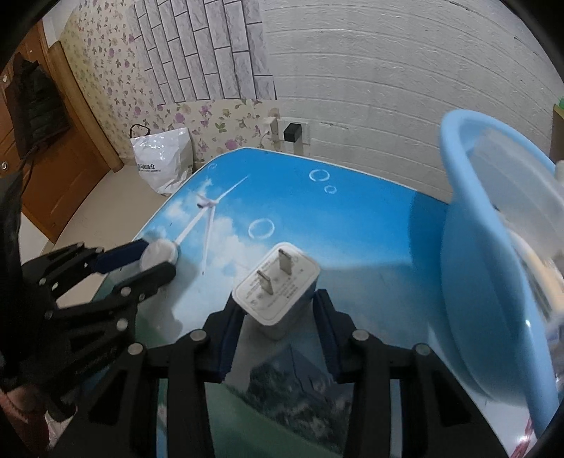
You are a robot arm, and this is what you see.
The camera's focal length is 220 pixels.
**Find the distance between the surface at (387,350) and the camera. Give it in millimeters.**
about 66 mm

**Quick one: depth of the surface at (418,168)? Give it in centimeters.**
about 57.1 cm

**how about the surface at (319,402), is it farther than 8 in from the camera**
no

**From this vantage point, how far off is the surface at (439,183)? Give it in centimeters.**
about 56.4 cm

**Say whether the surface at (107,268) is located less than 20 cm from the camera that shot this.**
yes

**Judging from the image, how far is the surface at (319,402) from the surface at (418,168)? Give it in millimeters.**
about 713 mm

